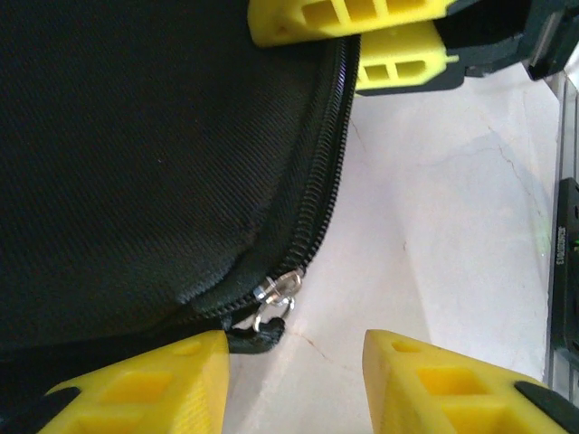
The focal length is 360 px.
the closed zip located at (330,154) distance from lens: 10.2 cm
farther from viewpoint the spot at pixel (539,30) vs the spot at pixel (555,117): the spot at pixel (555,117)
distance from camera to the spot at pixel (232,165): 9.7 cm
